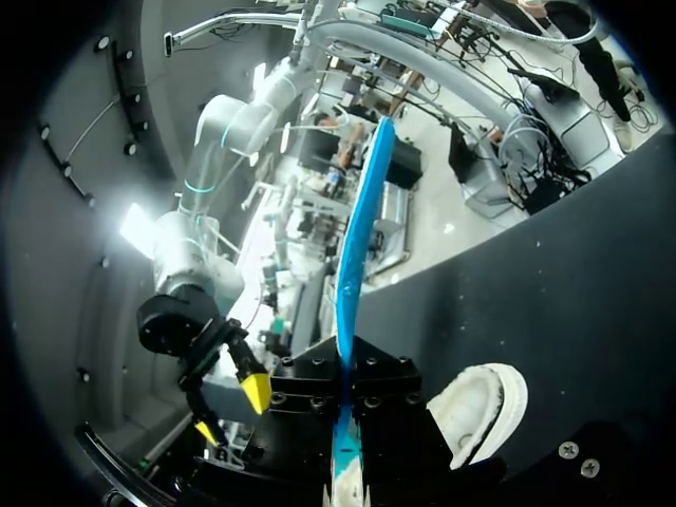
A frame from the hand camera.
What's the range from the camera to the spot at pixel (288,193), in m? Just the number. 1.87
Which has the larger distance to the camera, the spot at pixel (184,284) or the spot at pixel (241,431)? spot at pixel (241,431)
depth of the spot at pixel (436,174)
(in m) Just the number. 1.77
